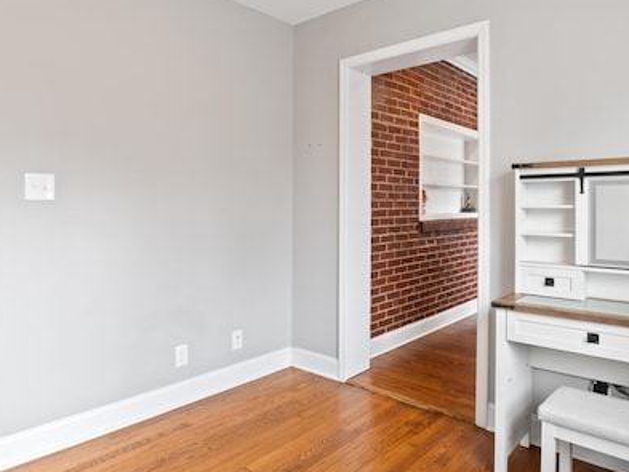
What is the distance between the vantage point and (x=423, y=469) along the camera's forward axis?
2291 mm

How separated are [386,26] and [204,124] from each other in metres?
1.36

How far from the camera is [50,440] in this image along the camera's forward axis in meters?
2.46

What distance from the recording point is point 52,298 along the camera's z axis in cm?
244

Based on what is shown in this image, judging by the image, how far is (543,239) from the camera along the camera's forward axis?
7.90ft

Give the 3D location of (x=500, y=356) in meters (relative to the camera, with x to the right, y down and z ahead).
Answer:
(0.86, 0.55, 2.21)

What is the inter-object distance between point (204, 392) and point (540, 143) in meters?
2.51

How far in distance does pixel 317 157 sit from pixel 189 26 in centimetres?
124

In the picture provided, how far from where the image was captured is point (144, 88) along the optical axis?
2.71m

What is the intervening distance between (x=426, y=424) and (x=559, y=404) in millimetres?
932

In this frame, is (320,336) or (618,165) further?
(320,336)

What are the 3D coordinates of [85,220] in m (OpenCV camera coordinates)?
(-1.22, -0.09, 2.53)

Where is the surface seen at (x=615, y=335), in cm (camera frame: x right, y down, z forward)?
(121, 39, 190)

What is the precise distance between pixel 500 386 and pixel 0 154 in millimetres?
2578

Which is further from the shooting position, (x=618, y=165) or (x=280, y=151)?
(x=280, y=151)

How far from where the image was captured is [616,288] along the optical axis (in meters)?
2.20

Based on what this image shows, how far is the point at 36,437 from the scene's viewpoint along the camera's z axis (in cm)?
241

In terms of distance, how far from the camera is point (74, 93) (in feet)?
7.98

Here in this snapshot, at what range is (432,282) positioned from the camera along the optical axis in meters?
4.61

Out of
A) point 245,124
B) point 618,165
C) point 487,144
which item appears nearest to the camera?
point 618,165

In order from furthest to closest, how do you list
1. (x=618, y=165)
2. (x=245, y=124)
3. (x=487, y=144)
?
(x=245, y=124)
(x=487, y=144)
(x=618, y=165)

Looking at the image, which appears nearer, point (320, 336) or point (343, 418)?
point (343, 418)

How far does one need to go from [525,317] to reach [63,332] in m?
2.28
